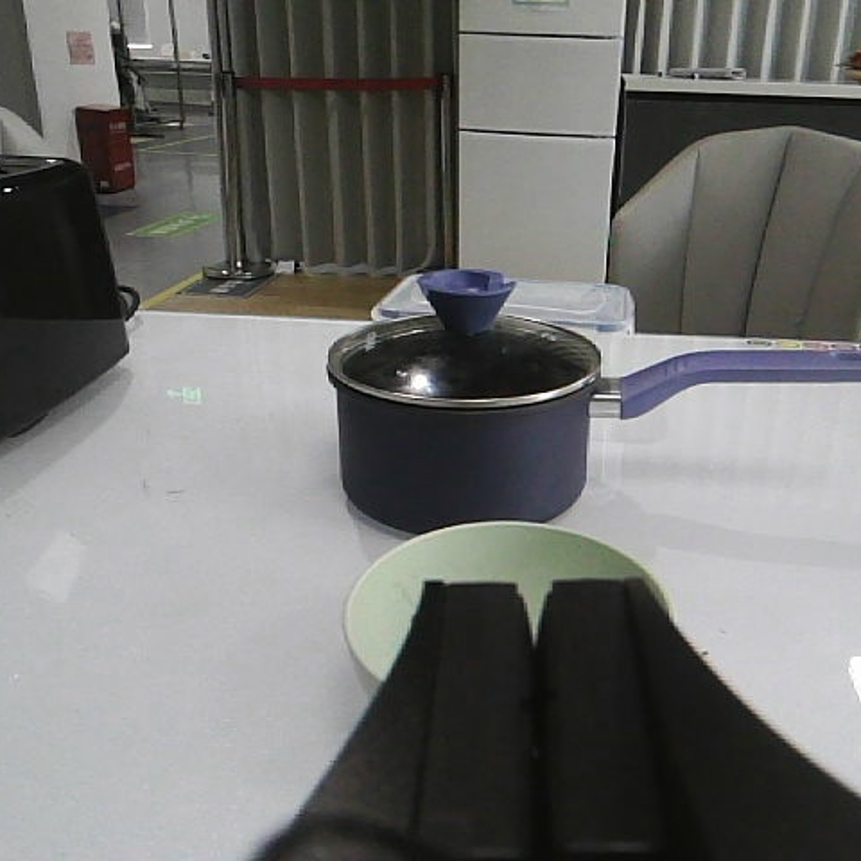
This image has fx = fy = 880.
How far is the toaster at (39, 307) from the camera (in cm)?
66.0
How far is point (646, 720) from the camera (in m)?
0.09
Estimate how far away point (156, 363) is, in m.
0.79
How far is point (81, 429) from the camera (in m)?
0.65
